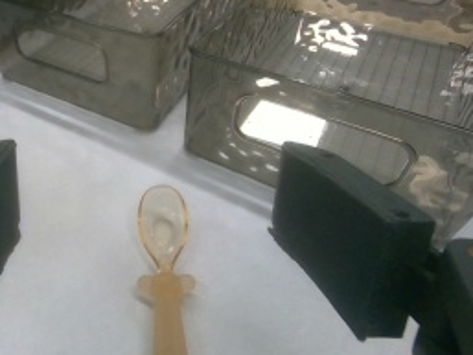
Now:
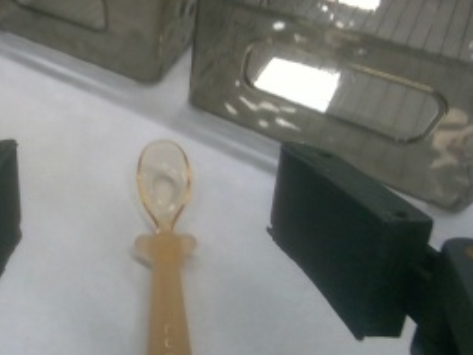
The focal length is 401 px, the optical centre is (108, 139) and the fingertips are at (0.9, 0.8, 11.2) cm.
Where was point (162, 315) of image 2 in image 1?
[165, 352]
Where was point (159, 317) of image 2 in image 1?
[162, 354]
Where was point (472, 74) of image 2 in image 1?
[437, 127]
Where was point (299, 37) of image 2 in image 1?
[283, 93]
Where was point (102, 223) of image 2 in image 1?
[105, 264]
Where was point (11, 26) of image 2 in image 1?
[17, 76]
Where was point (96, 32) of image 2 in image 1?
[97, 83]
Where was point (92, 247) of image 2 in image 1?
[97, 287]
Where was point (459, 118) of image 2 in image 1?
[430, 164]
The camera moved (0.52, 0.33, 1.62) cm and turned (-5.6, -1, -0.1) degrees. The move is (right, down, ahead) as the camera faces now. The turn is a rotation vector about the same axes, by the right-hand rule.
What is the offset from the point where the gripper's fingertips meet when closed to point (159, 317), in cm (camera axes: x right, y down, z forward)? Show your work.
In image 1: (162, 354)
Lens distortion: small, but there's too little parallax to triangulate reliably
Depth ≈ 15.5 cm
Right of the camera = (x - centre x) * depth / focal length = (159 - 108) * 15.5 / 401 = 2.0 cm
Down from the camera = (y - centre y) * depth / focal length = (317 - 139) * 15.5 / 401 = 6.9 cm
From the fingertips = (right, down, depth) - fingertips = (2.0, 6.9, 15.5) - (0.9, 0.8, 11.2) = (1.1, 6.1, 4.3) cm
Between the fingers? no
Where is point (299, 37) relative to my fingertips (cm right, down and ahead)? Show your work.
In image 1: (283, 93)
Lens distortion: small, but there's too little parallax to triangulate reliably
Depth ≈ 17.9 cm
Right of the camera = (x - centre x) * depth / focal length = (299 - 108) * 17.9 / 401 = 8.5 cm
Down from the camera = (y - centre y) * depth / focal length = (37 - 139) * 17.9 / 401 = -4.6 cm
From the fingertips = (right, down, depth) - fingertips = (8.5, -4.6, 17.9) - (0.9, 0.8, 11.2) = (7.6, -5.4, 6.7) cm
Between the fingers? no
